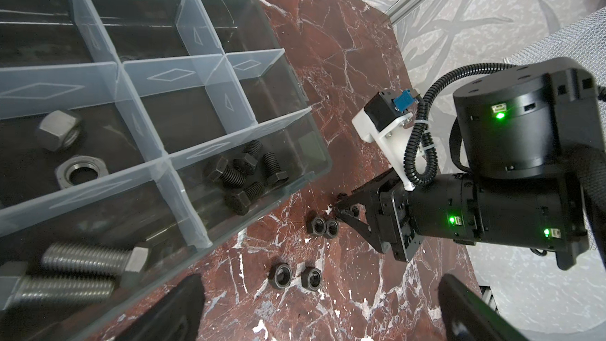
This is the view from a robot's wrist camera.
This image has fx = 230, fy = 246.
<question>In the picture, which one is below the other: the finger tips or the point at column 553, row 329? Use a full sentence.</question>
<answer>In the picture, the point at column 553, row 329 is below the finger tips.</answer>
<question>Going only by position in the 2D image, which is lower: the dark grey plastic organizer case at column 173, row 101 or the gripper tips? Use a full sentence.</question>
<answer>In the 2D image, the gripper tips appear lower than the dark grey plastic organizer case at column 173, row 101.</answer>
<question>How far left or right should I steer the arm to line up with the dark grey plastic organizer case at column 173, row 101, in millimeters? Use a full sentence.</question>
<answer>The lateral move that lines the hand up with the dark grey plastic organizer case at column 173, row 101 is 134 millimeters to the left.</answer>
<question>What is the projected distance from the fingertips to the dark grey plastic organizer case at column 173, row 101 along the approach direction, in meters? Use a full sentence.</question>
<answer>Moving straight along its axis, the tool tip reaches the level of the dark grey plastic organizer case at column 173, row 101 after 0.152 meters.</answer>
